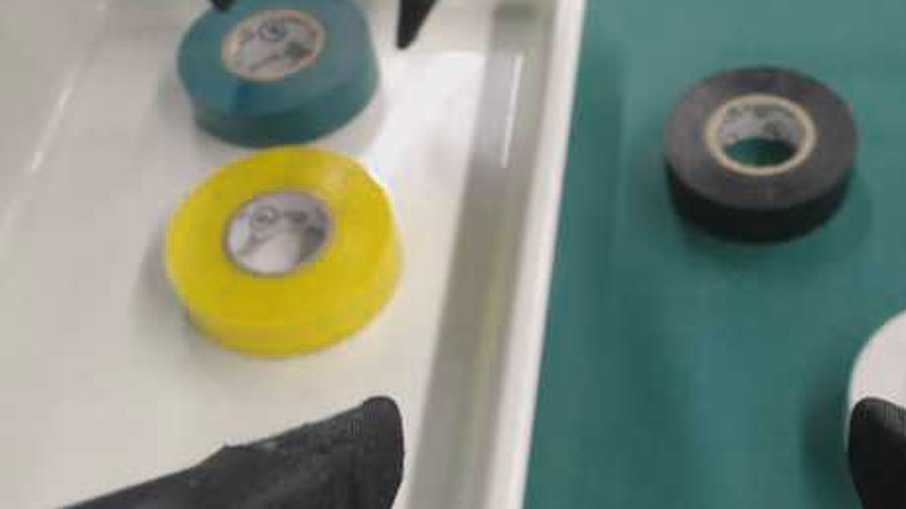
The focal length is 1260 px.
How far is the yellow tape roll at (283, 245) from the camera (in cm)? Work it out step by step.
Actual span ≈ 7.3 cm
Edges: (176, 291), (390, 215)
Span in the image = sqrt((390 - 176)^2 + (291 - 215)^2) = 227 px
Depth = focal length * actual span / span in the image = 1260 * 7.3 / 227 = 40.5 cm
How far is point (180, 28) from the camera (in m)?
0.50
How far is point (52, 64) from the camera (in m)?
0.48
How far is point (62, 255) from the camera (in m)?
0.44
